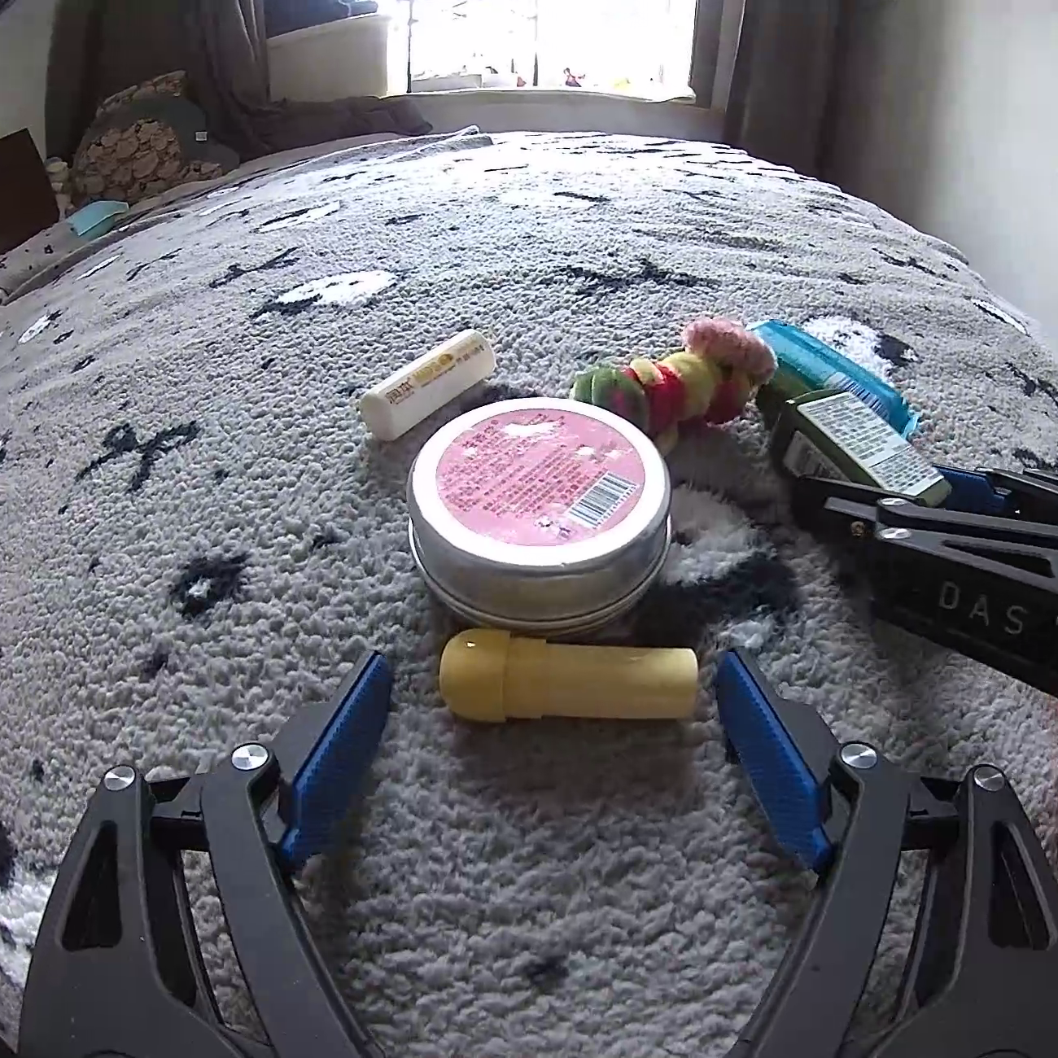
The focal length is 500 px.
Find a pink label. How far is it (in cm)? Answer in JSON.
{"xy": [535, 475], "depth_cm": 11.9}
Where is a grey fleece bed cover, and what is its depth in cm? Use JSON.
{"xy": [155, 516], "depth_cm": 14.2}
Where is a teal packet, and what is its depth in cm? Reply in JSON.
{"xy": [810, 365], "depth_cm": 18.3}
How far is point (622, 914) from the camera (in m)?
0.078
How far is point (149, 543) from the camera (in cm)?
13.3
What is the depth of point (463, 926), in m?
0.075
